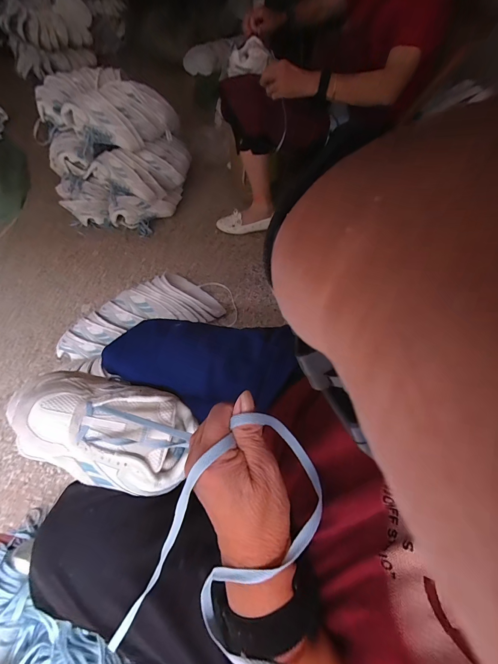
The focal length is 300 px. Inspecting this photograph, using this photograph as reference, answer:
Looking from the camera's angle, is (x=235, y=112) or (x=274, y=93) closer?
(x=274, y=93)

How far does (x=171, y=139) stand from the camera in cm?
115.5

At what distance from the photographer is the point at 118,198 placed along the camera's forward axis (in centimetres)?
109.4

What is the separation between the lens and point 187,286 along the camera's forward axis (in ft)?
3.248

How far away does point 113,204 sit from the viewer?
110.2cm

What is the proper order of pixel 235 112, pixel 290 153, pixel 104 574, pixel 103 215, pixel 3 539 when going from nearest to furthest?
pixel 104 574 < pixel 3 539 < pixel 235 112 < pixel 290 153 < pixel 103 215

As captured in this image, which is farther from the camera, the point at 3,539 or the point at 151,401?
the point at 3,539

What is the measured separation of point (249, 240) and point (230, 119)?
38.6 centimetres

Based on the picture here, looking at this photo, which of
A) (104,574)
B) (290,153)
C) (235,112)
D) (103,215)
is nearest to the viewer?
(104,574)

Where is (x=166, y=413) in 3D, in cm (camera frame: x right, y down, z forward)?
(-10.0, 9.9, 36.6)

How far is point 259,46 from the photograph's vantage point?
0.908 metres

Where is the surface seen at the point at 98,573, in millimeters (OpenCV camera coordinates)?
(-158, 253, 316)

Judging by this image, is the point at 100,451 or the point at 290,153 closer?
the point at 100,451

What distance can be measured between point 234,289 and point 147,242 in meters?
0.407

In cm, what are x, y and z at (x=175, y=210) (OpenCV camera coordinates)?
(-29.3, -49.0, 121.3)

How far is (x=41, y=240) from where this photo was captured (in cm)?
116.2

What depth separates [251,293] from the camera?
3.436ft

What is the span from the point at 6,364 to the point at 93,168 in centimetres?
72.8

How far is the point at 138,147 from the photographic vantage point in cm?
106.2

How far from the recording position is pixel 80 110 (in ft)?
3.122

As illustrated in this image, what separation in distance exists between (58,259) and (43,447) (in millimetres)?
961

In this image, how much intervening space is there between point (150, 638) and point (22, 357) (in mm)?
874

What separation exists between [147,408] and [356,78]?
2.944ft
